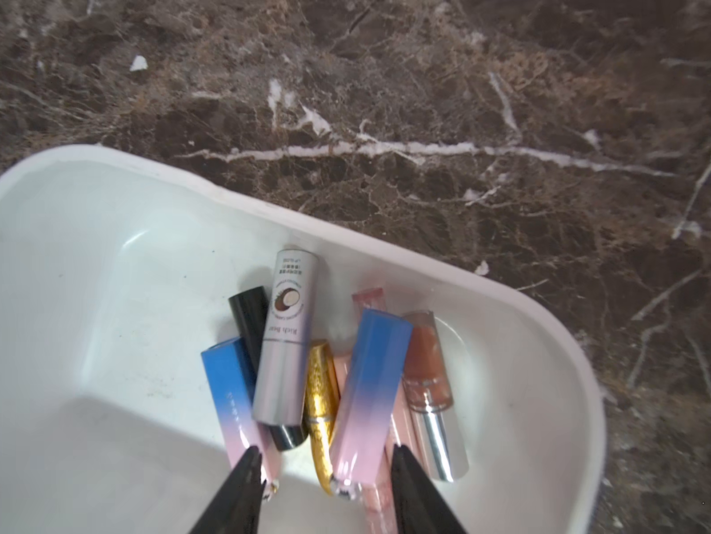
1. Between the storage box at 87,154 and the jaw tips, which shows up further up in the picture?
the storage box at 87,154
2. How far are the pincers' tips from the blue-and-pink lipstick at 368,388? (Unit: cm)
approx. 4.3 centimeters
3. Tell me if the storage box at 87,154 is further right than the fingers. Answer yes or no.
no
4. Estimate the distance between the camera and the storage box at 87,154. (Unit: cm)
approx. 11.1 centimeters
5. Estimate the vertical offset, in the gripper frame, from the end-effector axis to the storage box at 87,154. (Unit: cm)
7.3 centimeters up
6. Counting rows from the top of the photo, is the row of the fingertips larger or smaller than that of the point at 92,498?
smaller
